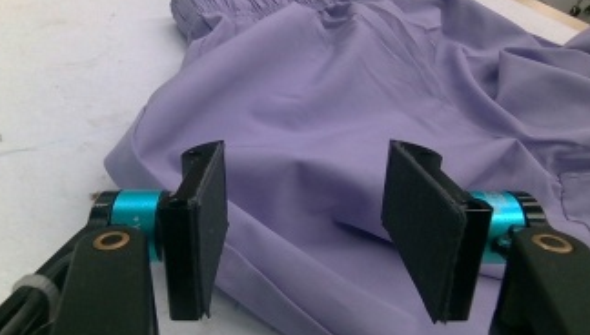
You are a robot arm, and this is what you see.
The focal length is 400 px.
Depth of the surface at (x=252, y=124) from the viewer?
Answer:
0.190 metres
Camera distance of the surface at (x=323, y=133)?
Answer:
0.200 metres
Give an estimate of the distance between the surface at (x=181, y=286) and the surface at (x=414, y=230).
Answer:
0.053 metres
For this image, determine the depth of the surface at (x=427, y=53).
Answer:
0.276 metres
